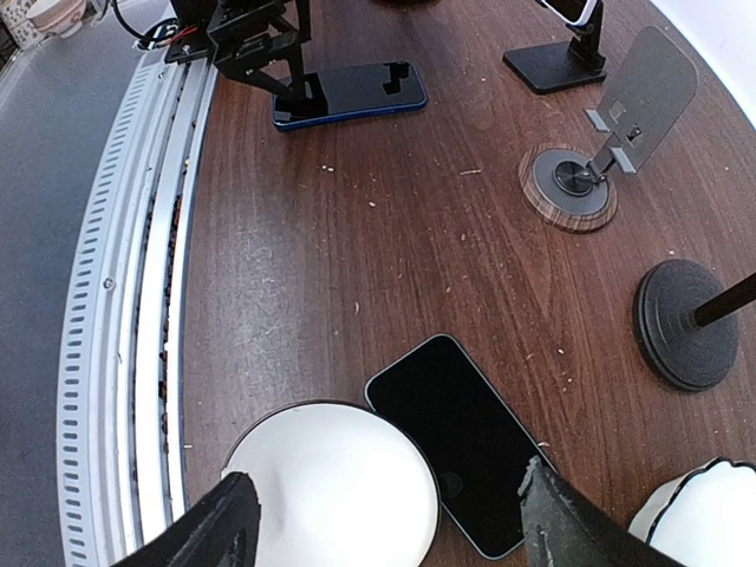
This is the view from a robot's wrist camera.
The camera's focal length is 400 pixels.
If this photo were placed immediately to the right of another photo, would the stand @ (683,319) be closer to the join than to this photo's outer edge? No.
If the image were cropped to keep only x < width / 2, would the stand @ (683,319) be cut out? Yes.
